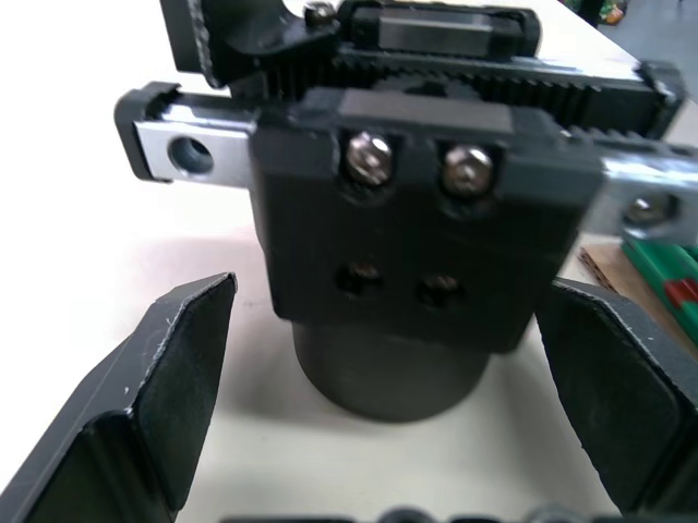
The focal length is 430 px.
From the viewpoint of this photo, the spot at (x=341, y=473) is 8.0 cm away.
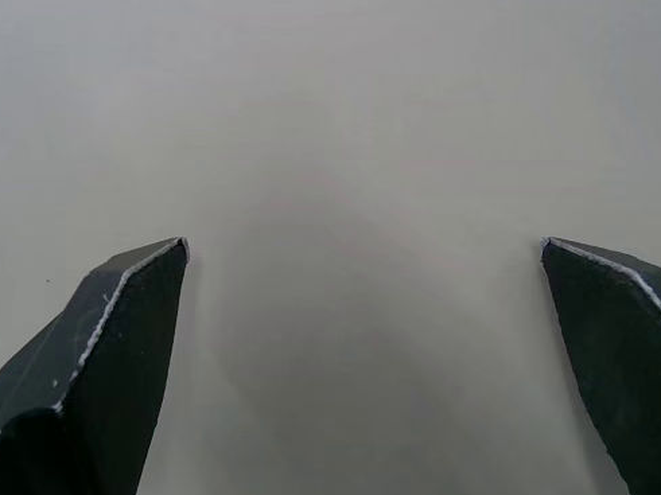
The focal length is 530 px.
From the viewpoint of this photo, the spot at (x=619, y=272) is 7.7 cm away.
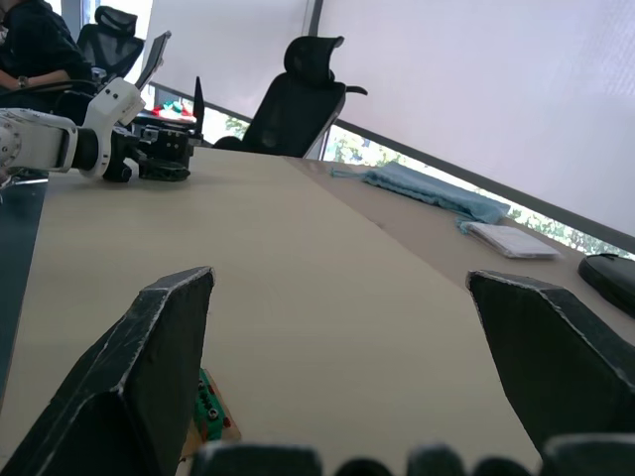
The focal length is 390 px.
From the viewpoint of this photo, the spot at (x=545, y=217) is 88.6 cm away.
